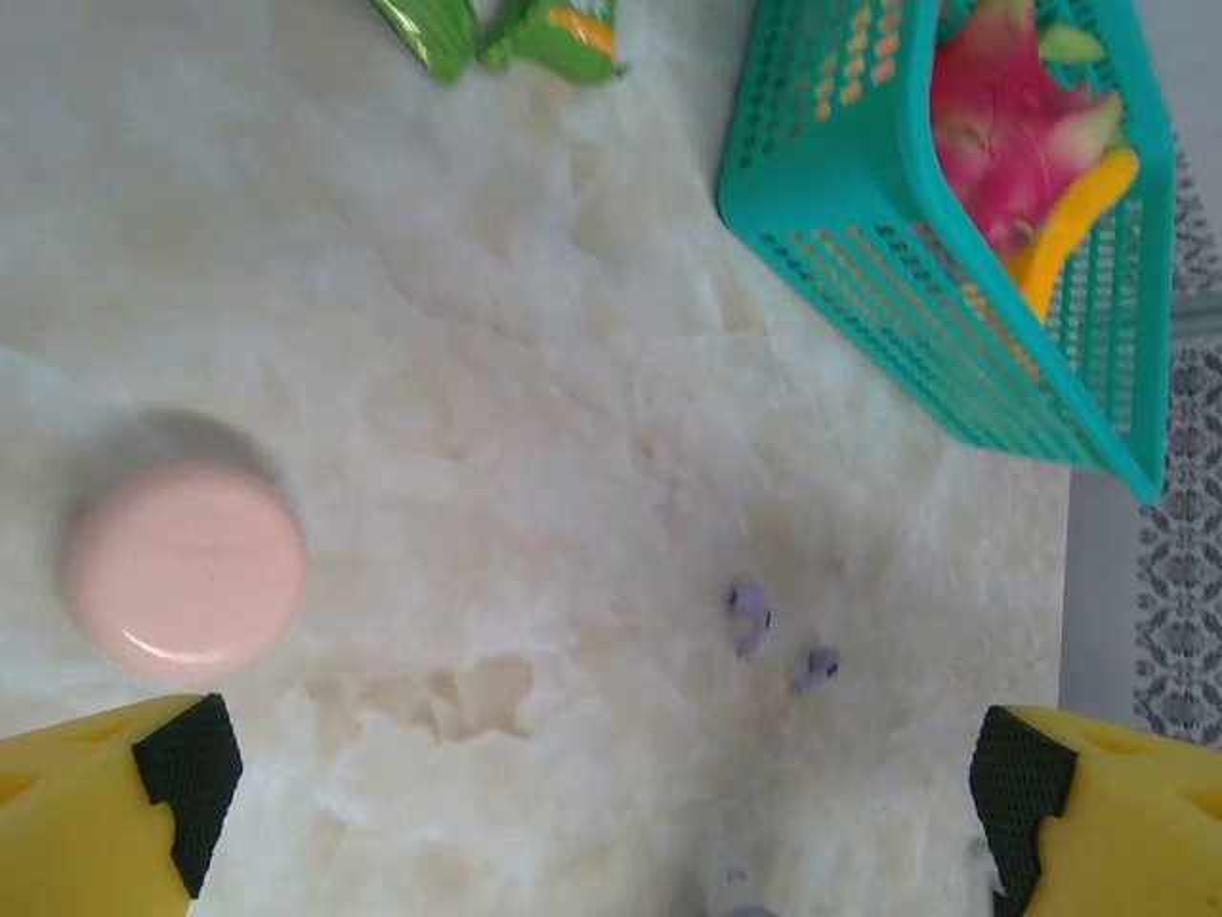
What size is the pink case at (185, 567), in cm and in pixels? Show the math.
True size ≈ 4.7 cm
Endpoints: (185, 463), (185, 679)
Size in pixels = 679 - 463 = 216 px
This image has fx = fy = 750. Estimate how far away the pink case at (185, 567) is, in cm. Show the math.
Depth = focal length × true size / size in pixels = 750 × 4.7 / 216 = 16.3 cm
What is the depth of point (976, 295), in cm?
28.7
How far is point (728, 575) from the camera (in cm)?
32.2
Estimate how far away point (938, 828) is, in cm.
45.8
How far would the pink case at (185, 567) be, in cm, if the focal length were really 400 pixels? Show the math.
Depth = focal length × true size / size in pixels = 400 × 4.7 / 216 = 8.7 cm
